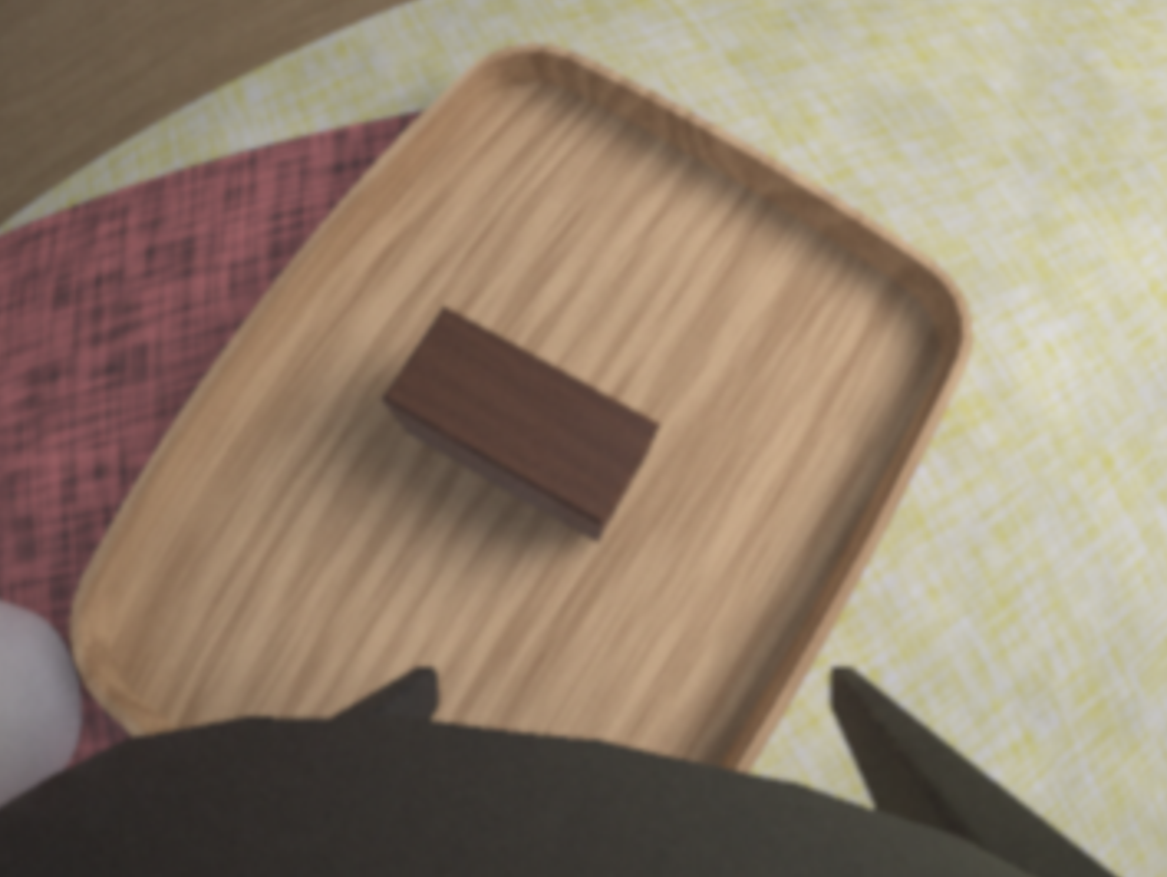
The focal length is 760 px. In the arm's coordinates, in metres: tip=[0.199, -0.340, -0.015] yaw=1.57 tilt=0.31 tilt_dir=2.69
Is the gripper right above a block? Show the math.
Block: pixel (522, 423)
Spot straight below the gripper: (616, 674)
Offset right in the picture ≈ -0.024 m
Offset up in the picture ≈ 0.057 m
Picture right, in the arm's axes = (cos(yaw), sin(yaw)) = (cos(1.57), sin(1.57)) = (0.001, 1.000)
Picture up, in the arm's axes = (-sin(yaw), cos(yaw)) = (-1.000, 0.001)
Move = offset right · picture right + offset up · picture up = -0.024 · (0.001, 1.000) + 0.057 · (-1.000, 0.001) = (-0.057, -0.024) m
New position = tip + move = (0.199, -0.340) + (-0.057, -0.024) = (0.142, -0.364) m
Distance to move = √((-0.057)² + (-0.024)²) = 0.062 m
Lined up (within 0.02 m)? 0.062 ≥ 0.02, so no
